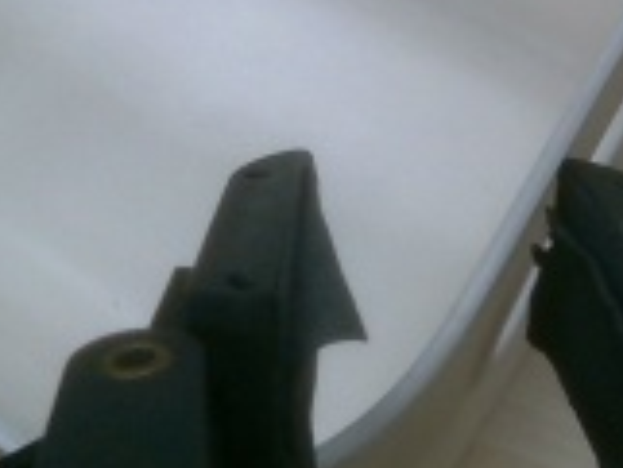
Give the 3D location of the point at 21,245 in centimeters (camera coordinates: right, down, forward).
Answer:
(-8.9, 0.3, 26.4)

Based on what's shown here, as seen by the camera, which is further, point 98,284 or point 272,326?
point 98,284

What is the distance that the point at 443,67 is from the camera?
0.27 m

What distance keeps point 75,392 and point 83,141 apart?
221 millimetres

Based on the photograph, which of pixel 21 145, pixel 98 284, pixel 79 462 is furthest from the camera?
pixel 21 145

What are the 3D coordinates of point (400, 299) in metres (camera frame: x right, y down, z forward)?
(0.025, 0.018, 0.239)

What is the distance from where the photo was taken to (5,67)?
29.1 cm

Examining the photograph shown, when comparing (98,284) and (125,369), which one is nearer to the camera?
(125,369)

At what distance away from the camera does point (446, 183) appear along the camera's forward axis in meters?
0.25

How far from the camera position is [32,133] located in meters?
0.28

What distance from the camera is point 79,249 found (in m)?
0.26

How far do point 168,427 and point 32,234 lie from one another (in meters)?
0.22

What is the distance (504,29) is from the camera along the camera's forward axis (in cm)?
26.6

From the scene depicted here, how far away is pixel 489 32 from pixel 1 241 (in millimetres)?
168

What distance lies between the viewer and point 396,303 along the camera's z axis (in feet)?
0.78

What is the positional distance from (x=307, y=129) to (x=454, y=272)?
66 millimetres

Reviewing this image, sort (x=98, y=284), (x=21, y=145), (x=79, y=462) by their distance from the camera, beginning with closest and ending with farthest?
(x=79, y=462)
(x=98, y=284)
(x=21, y=145)

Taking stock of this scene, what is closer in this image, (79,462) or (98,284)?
(79,462)

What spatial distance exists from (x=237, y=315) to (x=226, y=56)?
0.22 meters

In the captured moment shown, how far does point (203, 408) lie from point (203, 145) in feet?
0.69

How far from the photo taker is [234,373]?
0.08 meters

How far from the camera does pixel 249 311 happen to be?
7.5cm

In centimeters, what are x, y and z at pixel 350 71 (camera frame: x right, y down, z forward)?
(1.3, -5.4, 27.3)
